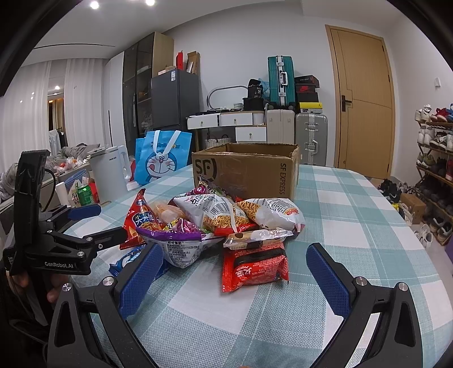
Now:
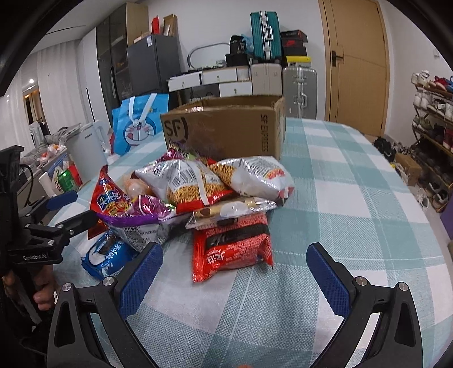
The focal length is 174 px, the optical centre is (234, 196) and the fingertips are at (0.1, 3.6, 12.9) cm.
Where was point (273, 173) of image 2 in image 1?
[290, 211]
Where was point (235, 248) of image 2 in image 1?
[260, 265]
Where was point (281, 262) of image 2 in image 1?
[294, 280]
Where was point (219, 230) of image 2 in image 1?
[246, 251]
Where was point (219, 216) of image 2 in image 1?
[250, 239]
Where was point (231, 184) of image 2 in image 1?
[255, 218]
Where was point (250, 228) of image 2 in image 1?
[271, 252]
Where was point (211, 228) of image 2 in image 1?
[240, 250]
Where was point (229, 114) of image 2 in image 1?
[254, 161]
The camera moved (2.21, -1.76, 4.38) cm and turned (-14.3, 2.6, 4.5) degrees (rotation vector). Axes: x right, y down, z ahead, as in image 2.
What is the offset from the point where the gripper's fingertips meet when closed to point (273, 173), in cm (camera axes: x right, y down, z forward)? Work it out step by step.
Same point in image 1: (290, 211)
Lens distortion: too large to triangulate
Estimated depth ≈ 17.8 cm
Right of the camera = (x - centre x) * depth / focal length = (273 - 234) * 17.8 / 174 = 4.0 cm
Down from the camera = (y - centre y) * depth / focal length = (173 - 196) * 17.8 / 174 = -2.4 cm
From the fingertips = (right, down, depth) - fingertips = (4.0, -2.4, 17.8) - (0.1, 3.6, 12.9) = (3.9, -6.0, 4.9) cm
Between the fingers? no
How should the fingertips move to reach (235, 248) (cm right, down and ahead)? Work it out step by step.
Same point in image 1: (260, 265)
Lens distortion: too large to triangulate
Estimated depth ≈ 14.2 cm
Right of the camera ≈ 0.1 cm
Down from the camera ≈ 4.4 cm
From the fingertips = (right, down, depth) - fingertips = (0.1, 4.4, 14.2) - (0.1, 3.6, 12.9) = (0.0, 0.8, 1.3) cm
Between the fingers? maybe
